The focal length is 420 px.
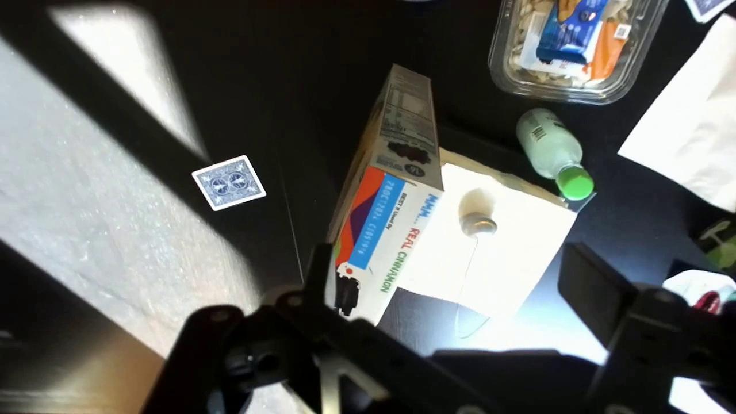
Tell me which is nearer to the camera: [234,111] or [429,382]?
[429,382]

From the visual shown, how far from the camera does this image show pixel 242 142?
56.0 centimetres

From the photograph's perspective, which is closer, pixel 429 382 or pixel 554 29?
pixel 429 382

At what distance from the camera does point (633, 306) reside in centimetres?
11.4

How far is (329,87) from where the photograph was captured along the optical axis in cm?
51.1

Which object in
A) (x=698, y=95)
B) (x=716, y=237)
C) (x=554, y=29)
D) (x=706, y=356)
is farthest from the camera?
(x=716, y=237)

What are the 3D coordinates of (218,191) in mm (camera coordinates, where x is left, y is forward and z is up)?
(219, 603, 27)

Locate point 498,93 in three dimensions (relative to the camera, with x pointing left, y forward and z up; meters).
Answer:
(-0.148, 0.491, 0.136)

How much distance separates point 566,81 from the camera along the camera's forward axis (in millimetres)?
421

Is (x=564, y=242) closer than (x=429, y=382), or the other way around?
(x=429, y=382)

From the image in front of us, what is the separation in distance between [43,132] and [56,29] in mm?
152

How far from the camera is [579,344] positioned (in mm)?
667

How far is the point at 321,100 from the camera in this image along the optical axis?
52.0cm

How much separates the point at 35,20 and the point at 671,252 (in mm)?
857

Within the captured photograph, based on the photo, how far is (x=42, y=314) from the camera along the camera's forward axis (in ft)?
2.56

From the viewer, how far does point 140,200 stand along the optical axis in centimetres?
62.7

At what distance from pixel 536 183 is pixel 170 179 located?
1.634 ft

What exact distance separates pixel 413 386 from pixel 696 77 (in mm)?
542

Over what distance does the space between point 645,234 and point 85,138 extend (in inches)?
30.13

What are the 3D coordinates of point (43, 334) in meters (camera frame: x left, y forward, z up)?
(0.628, 0.811, -0.239)

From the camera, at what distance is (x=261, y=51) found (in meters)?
0.50

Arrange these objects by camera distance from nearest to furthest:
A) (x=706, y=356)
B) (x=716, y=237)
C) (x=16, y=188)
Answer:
1. (x=706, y=356)
2. (x=716, y=237)
3. (x=16, y=188)

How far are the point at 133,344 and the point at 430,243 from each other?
2.083 feet
